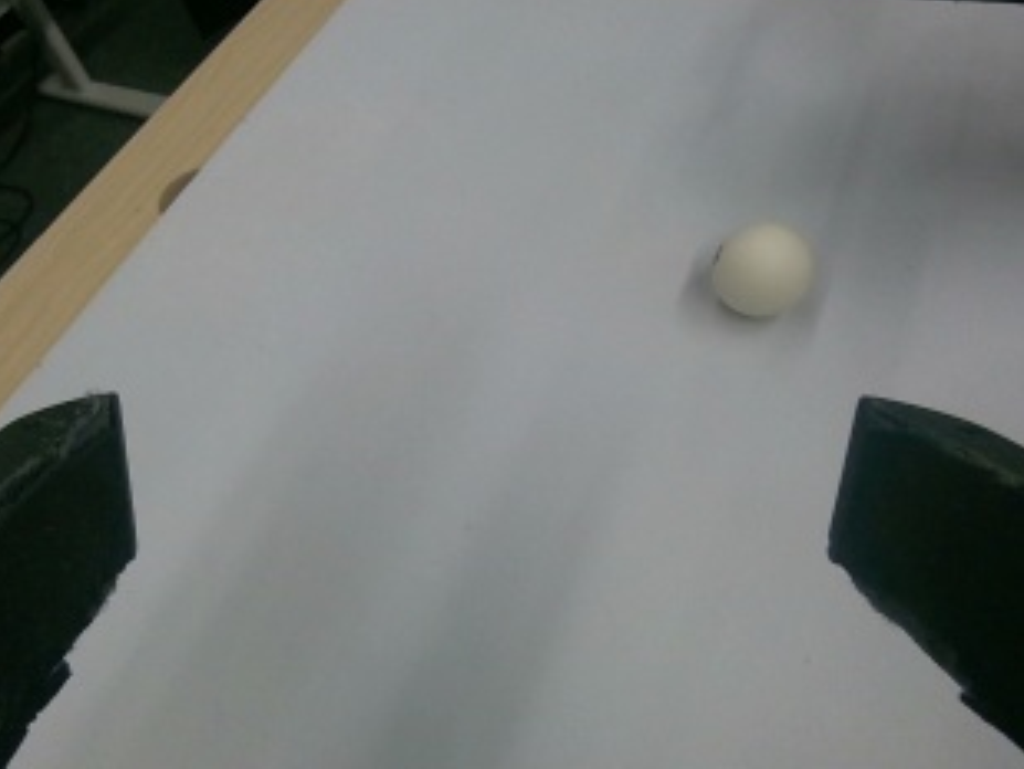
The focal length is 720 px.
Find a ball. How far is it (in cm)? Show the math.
Pixel: (763, 270)
Edge pixels: (760, 223), (760, 319)
Apparent span = 319 - 223 = 96 px
Actual span ≈ 4.0 cm
Depth = focal length · actual span / apparent span = 720 · 4.0 / 96 = 30.0 cm
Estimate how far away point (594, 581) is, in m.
0.272
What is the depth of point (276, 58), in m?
0.526
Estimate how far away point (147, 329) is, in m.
0.379
